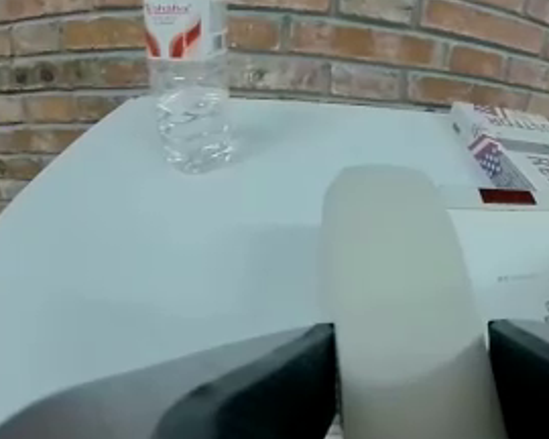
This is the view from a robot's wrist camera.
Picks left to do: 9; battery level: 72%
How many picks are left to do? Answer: There are 9 picks left to do.
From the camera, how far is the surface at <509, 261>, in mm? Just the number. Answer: 121
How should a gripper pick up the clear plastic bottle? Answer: Gently around its sides, without crushing it.
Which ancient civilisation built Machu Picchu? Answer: Machu Picchu was built by the Inca civilisation.
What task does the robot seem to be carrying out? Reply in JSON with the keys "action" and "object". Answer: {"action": "grasping or holding", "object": "pale, rounded, elongated item"}
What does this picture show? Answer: A gripper with dark fingertips is around a pale, rounded object above a white table, with a clear plastic bottle, some boxes and a brick-patterned wall behind.
